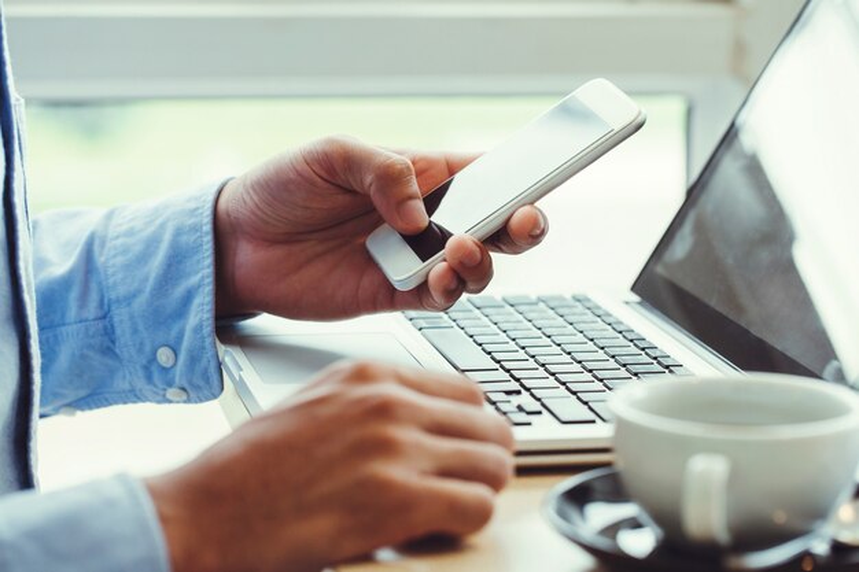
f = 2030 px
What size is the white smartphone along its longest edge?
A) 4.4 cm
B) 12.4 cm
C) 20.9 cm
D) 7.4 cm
B) 12.4 cm

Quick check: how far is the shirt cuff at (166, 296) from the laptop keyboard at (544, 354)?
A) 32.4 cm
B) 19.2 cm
B) 19.2 cm

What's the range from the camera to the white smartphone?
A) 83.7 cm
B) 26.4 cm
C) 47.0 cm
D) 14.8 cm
A) 83.7 cm

